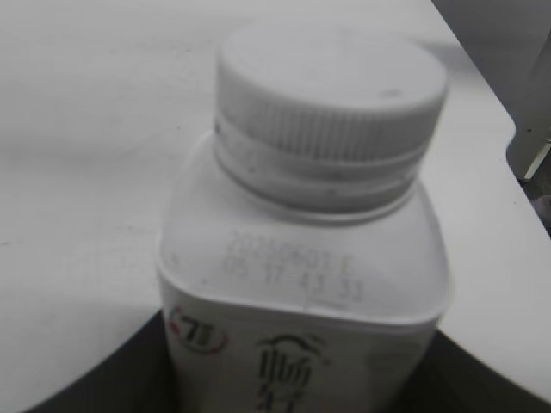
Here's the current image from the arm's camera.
Prompt: distance camera the surface at (135, 222)
A rough figure will do.
Response: The depth at the surface at (135, 222) is 0.19 metres.

Prompt: How far is the surface at (95, 305) located from the surface at (135, 222)? A rough figure will do.
Response: Measured in 3D, the distance from the surface at (95, 305) to the surface at (135, 222) is 0.04 metres.

Prompt: What is the true 3D distance from the surface at (86, 351) to the surface at (523, 204)? A rough figure will do.
Response: The distance of the surface at (86, 351) from the surface at (523, 204) is about 0.22 metres.

Prompt: What's the 3D distance the surface at (334, 359) to the surface at (102, 107)? A rough figure will do.
Response: In the real scene, the surface at (334, 359) and the surface at (102, 107) are separated by 0.23 metres, point to point.

Prompt: Note to self: check how much farther the surface at (102, 107) is from the camera than the surface at (95, 305). A rough figure will do.
Response: In this image, the surface at (102, 107) is behind the surface at (95, 305) by roughly 0.11 metres.

